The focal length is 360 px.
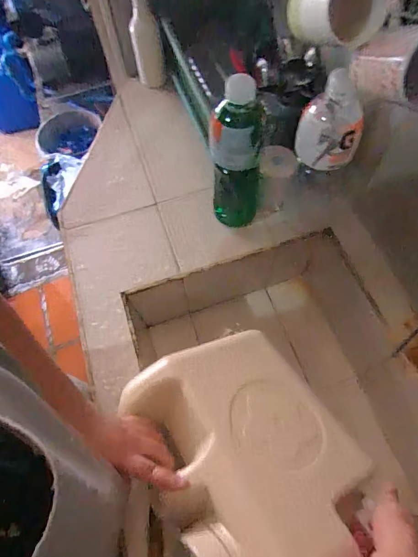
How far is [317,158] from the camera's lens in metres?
0.559

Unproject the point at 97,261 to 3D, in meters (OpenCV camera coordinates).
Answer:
(-0.225, -0.035, 0.722)

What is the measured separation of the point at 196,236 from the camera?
0.747 metres

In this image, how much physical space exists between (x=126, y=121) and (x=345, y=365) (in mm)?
777

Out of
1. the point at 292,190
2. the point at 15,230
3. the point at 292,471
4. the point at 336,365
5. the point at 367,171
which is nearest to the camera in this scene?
the point at 292,471

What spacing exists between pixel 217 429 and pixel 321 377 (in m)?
0.452

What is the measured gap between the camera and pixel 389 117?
1.748 feet

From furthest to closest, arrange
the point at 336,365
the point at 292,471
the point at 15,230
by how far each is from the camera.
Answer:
1. the point at 15,230
2. the point at 336,365
3. the point at 292,471

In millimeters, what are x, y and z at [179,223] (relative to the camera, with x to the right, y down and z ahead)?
(-64, -116, 759)

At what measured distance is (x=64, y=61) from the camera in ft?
5.182

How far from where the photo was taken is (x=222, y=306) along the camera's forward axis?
88.4 cm

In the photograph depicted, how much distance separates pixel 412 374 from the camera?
2.347 ft

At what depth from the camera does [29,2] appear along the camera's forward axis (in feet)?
4.751

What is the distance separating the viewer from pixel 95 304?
67.3 centimetres

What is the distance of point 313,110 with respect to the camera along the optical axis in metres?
0.526

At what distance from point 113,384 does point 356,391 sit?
0.512 m

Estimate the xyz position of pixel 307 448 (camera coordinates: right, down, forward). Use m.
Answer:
(0.117, 0.202, 0.425)

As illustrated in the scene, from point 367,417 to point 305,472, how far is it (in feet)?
1.335

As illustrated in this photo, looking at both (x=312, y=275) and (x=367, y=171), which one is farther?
(x=312, y=275)

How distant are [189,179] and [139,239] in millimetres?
206

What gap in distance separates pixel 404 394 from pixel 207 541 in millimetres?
526

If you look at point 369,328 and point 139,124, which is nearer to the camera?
point 369,328

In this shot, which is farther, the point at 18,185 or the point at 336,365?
the point at 18,185
